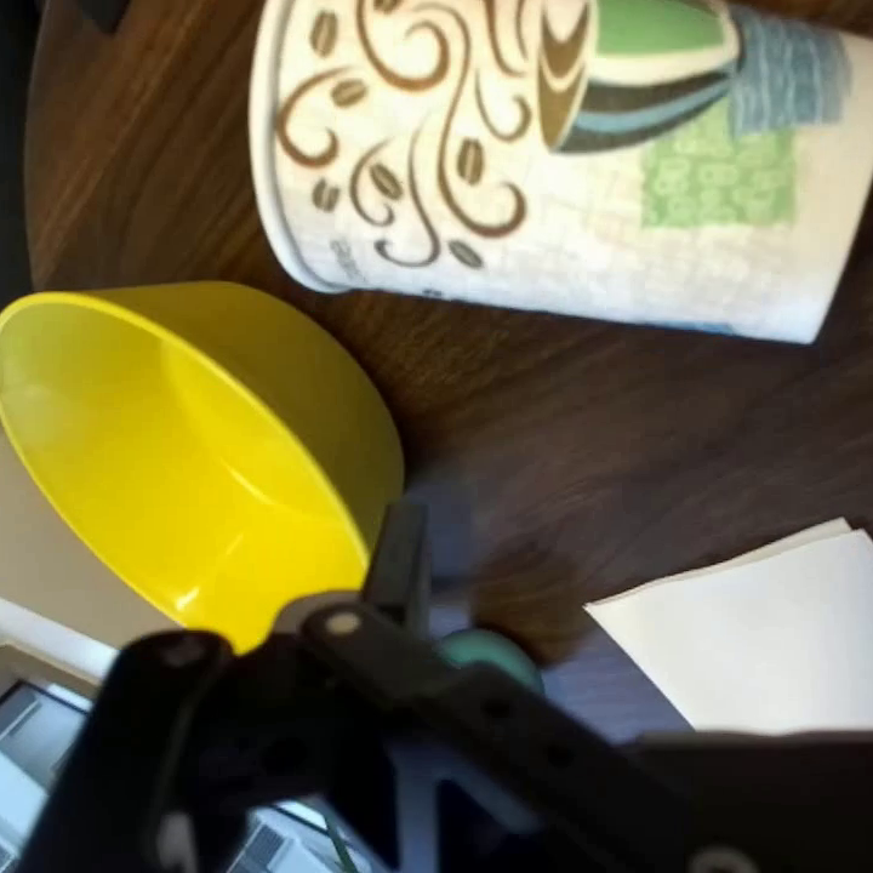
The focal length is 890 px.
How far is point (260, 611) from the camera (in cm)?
37.6
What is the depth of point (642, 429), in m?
0.292
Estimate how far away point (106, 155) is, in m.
0.334
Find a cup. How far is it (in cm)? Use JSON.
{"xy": [594, 159], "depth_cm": 16.5}
